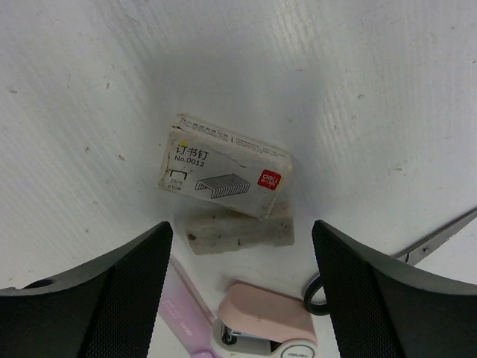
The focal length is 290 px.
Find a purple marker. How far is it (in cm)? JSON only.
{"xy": [186, 309], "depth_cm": 18.2}
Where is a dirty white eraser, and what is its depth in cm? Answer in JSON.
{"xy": [238, 230], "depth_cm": 14.9}
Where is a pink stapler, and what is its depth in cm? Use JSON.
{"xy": [272, 328], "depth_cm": 16.9}
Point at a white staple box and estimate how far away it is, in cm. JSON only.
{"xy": [223, 173], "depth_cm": 12.5}
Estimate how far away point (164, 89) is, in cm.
12.3
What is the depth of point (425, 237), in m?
0.167
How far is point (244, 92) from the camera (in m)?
0.124
